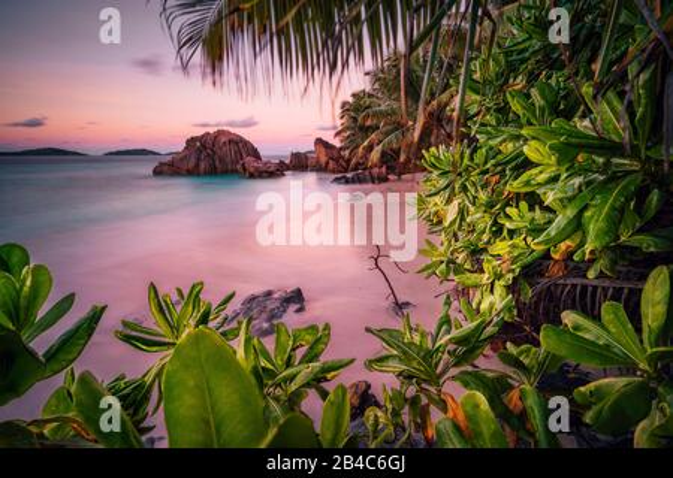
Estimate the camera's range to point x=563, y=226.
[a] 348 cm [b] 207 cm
[b] 207 cm
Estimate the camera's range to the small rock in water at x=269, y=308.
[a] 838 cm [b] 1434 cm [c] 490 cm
[c] 490 cm
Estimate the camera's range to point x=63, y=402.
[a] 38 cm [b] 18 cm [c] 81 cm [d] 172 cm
[d] 172 cm
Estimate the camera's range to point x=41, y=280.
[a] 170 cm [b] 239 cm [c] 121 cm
[a] 170 cm
